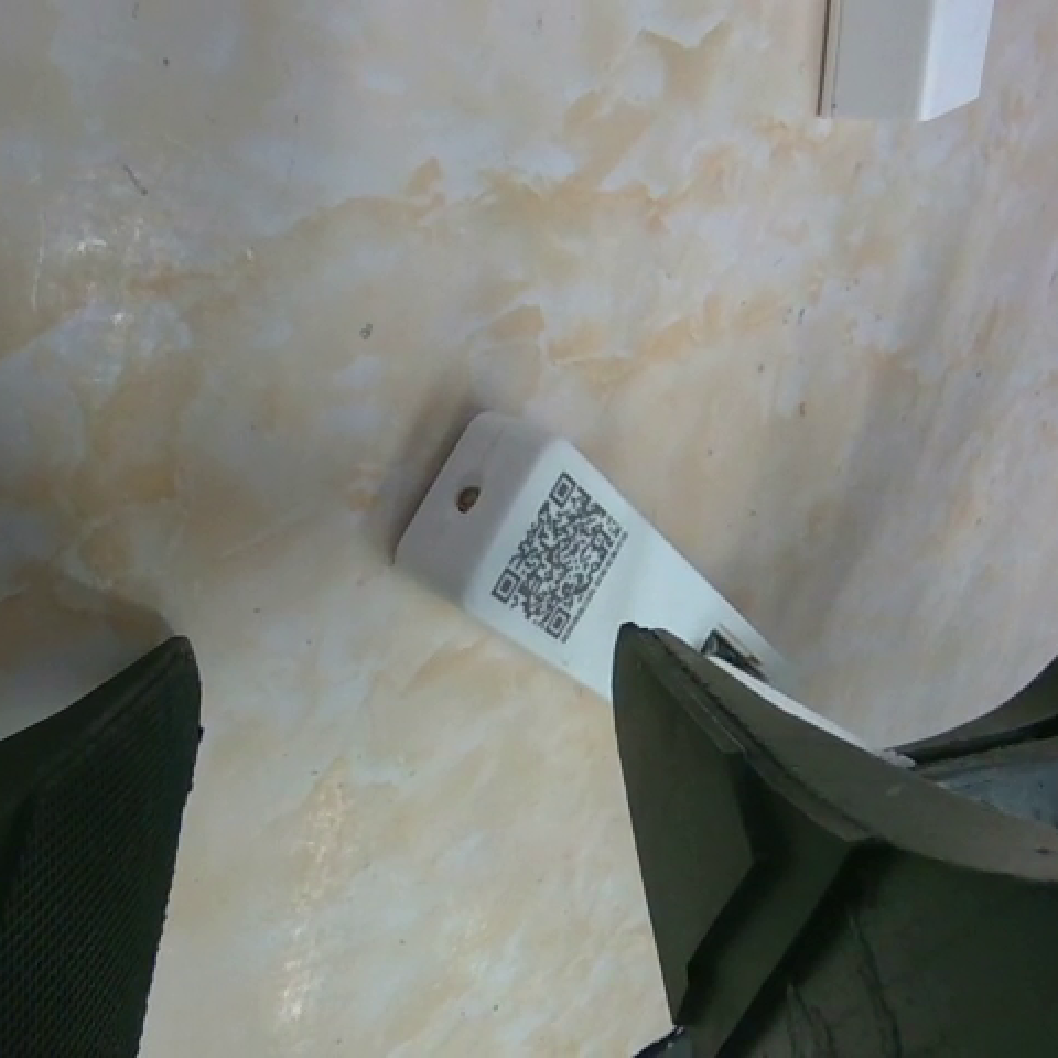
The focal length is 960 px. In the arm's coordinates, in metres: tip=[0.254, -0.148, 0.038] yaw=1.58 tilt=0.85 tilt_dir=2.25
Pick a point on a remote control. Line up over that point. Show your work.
Remote control: pixel (569, 571)
Spot straight below the gripper: (319, 597)
Error right in the picture ≈ 0.041 m
Error up in the picture ≈ 0.001 m
Picture right, in the arm's axes = (cos(yaw), sin(yaw)) = (cos(1.58), sin(1.58)) = (-0.009, 1.000)
Picture up, in the arm's axes = (-sin(yaw), cos(yaw)) = (-1.000, -0.009)
Move = error right × picture right + error up × picture up = 0.041 × (-0.009, 1.000) + 0.001 × (-1.000, -0.009) = (-0.001, 0.041) m
Goal = tip + move = (0.254, -0.148) + (-0.001, 0.041) = (0.253, -0.107) m
Length of the move = √((-0.001)² + 0.041²) = 0.041 m
Lined up before the move (within 0.02 m)? 0.041 ≥ 0.02, so no
